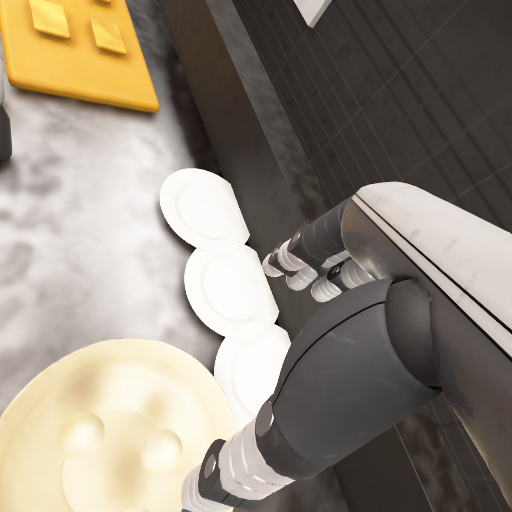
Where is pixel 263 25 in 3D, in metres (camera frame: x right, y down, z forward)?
(0.051, -1.553, 2.301)

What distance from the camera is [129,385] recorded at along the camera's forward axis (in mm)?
597

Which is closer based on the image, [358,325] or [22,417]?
[358,325]

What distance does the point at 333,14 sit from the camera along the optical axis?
1.859 metres

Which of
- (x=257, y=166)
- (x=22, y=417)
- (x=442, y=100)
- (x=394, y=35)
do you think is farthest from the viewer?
(x=394, y=35)

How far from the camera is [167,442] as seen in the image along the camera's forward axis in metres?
0.483

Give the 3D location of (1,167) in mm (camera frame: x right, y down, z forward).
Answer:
(-503, -175, 675)

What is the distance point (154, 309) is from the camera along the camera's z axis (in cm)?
70.7

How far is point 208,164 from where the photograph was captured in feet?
3.266

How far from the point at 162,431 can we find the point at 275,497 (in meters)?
0.314

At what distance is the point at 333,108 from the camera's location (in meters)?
1.909

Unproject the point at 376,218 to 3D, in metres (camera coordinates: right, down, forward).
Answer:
(0.047, -0.015, 0.133)

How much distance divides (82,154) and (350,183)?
4.659ft

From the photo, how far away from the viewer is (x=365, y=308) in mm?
101

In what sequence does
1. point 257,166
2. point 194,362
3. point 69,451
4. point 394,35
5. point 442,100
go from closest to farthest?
1. point 69,451
2. point 194,362
3. point 257,166
4. point 442,100
5. point 394,35

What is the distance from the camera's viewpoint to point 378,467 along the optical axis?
0.662 m

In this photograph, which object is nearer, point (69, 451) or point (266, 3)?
point (69, 451)

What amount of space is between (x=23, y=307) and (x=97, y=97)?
556 millimetres

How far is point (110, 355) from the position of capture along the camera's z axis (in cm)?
56.8

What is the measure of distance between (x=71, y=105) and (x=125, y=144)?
150 mm

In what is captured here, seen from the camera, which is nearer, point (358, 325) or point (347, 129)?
point (358, 325)

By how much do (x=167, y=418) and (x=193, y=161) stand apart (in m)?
0.663

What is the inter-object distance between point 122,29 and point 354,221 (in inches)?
46.26
